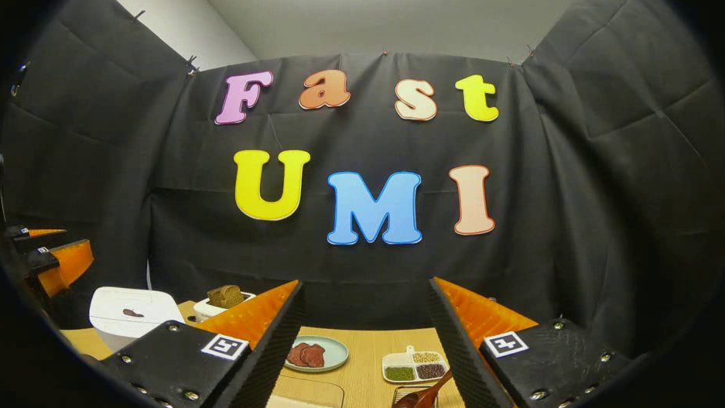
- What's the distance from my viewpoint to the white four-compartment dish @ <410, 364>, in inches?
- 20.0 in
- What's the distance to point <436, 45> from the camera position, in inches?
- 79.3 in
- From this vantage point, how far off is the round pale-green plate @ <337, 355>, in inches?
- 22.3 in
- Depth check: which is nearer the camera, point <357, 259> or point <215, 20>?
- Point <357, 259>
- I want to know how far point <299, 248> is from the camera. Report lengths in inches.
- 36.5 in
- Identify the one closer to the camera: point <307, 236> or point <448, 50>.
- Point <307, 236>
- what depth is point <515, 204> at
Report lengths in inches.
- 35.7 in
